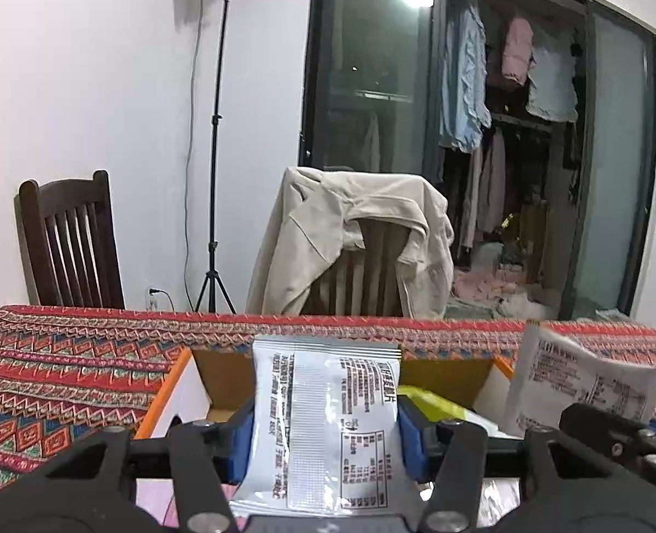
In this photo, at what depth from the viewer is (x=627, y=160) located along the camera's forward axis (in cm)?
207.5

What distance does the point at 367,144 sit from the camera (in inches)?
80.09

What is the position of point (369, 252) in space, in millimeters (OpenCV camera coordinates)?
(124, -44, 1218)

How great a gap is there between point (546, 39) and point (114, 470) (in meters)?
3.409

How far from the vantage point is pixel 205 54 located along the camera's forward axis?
1.564 meters

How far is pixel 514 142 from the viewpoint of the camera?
10.949ft

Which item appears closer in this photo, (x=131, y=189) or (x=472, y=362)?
(x=472, y=362)

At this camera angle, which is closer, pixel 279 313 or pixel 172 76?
pixel 279 313

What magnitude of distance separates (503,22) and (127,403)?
10.037 ft

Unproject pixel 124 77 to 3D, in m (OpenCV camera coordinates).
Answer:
(-0.644, -0.620, 1.090)

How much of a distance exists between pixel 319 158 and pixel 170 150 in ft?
2.388

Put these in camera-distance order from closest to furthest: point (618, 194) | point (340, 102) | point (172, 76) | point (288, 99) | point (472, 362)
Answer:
point (472, 362) < point (172, 76) < point (288, 99) < point (340, 102) < point (618, 194)

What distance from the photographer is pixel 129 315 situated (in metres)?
0.617

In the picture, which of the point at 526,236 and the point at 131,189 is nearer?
the point at 131,189

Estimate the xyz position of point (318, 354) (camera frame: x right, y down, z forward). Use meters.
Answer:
(-0.003, 0.031, 0.140)

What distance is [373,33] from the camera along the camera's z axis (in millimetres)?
1851

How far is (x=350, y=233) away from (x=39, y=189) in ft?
2.730

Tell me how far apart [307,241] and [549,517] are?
3.646 feet

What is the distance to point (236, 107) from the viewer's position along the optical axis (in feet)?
5.553

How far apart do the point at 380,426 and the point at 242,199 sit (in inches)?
69.18

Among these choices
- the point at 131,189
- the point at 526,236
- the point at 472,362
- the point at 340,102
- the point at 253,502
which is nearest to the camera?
the point at 253,502

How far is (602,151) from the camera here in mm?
2046

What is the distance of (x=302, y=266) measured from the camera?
3.775ft
